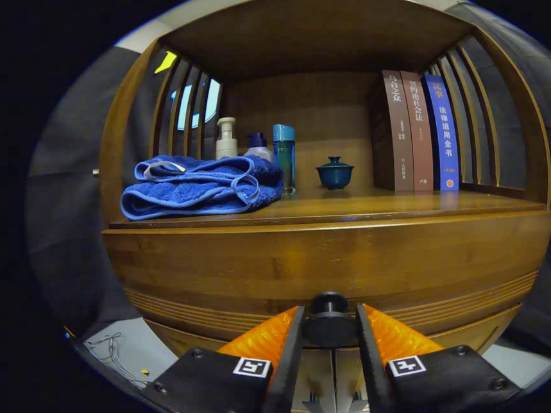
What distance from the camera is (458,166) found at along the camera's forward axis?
0.262 meters

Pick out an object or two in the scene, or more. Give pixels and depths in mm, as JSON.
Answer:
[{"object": "drawer", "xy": [326, 270], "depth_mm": 137}, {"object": "smaller dark-capped pump bottle", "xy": [258, 146], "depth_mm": 396}, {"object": "pale pump bottle", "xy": [226, 139], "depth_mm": 384}, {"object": "small dark lidded cup", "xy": [334, 172], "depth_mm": 361}, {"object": "tall teal bottle", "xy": [285, 154], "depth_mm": 359}, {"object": "folded blue towel", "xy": [198, 187], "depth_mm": 198}]

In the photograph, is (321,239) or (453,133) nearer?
(321,239)

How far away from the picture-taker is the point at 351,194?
0.905 feet

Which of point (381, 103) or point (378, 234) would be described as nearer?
point (378, 234)

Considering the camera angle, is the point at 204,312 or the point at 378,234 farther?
the point at 204,312

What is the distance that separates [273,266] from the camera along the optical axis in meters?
0.146

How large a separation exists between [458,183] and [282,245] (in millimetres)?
333

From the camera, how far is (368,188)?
38.4cm

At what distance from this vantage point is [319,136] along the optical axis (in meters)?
0.464

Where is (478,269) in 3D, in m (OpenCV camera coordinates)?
(0.162, 0.058, 0.104)

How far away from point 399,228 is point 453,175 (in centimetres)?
26.4

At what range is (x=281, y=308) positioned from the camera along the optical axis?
0.148 metres

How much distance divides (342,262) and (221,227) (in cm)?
9.7

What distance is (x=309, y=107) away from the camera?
1.508 ft

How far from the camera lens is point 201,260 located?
159 mm

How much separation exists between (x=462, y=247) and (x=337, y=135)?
1.362 feet

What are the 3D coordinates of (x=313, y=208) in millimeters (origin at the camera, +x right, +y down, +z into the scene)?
(35, 2, 188)
